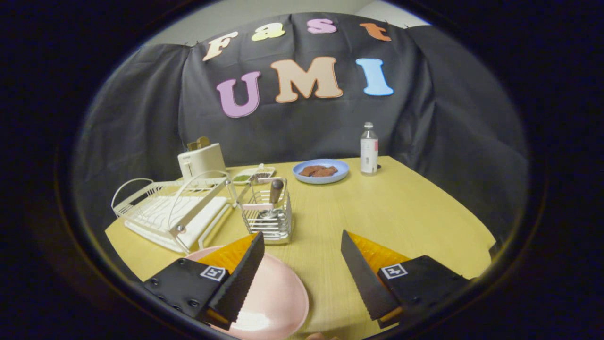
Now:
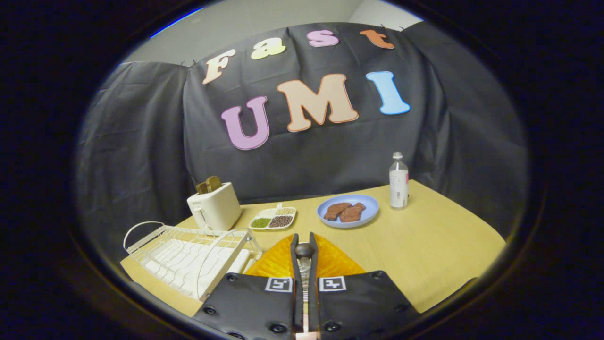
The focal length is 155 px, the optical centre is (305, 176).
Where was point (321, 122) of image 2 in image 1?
[307, 95]
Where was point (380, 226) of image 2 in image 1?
[347, 186]
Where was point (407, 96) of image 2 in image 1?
[392, 81]
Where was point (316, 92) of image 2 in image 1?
[306, 71]
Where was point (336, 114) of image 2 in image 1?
[321, 90]
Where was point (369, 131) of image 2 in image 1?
[351, 108]
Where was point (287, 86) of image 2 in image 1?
[280, 64]
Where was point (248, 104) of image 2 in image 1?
[242, 77]
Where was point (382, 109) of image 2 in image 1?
[366, 90]
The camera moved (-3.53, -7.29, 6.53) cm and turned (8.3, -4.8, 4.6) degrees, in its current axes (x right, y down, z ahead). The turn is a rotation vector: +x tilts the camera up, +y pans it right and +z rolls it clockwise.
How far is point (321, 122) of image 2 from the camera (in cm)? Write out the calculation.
Match in image 1: (307, 95)
Lens distortion: too large to triangulate
Depth ≈ 66.9 cm
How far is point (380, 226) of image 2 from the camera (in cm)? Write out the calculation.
Match in image 1: (347, 186)
Lens distortion: too large to triangulate
Depth ≈ 35.9 cm
